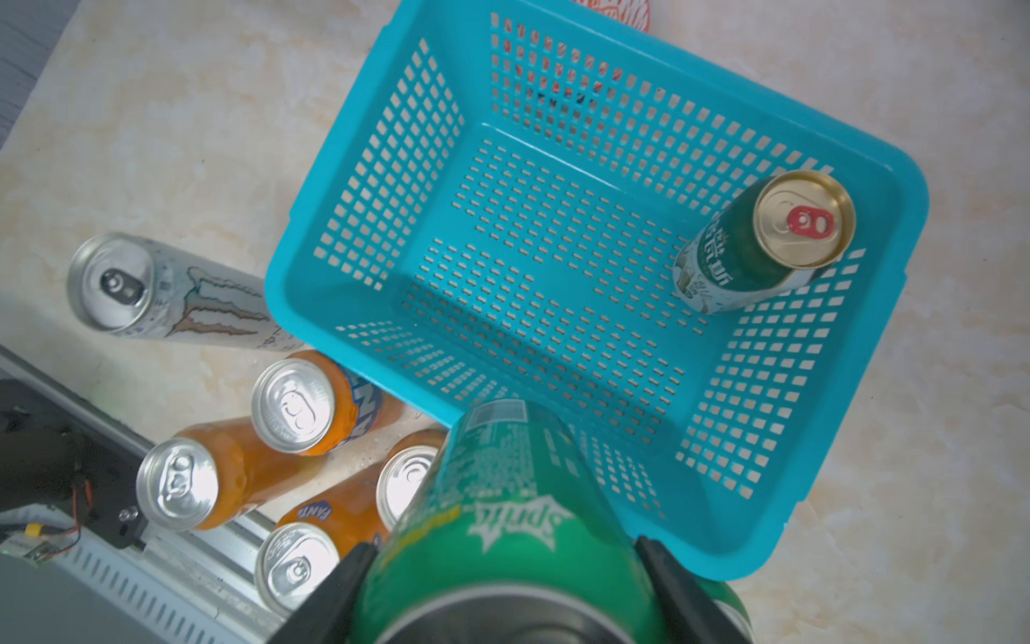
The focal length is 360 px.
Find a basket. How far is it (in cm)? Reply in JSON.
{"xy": [538, 146], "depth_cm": 33.2}
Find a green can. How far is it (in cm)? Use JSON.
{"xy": [781, 233], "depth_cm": 20.4}
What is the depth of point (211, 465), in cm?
22.2
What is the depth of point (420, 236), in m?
0.33
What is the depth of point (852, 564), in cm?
29.5
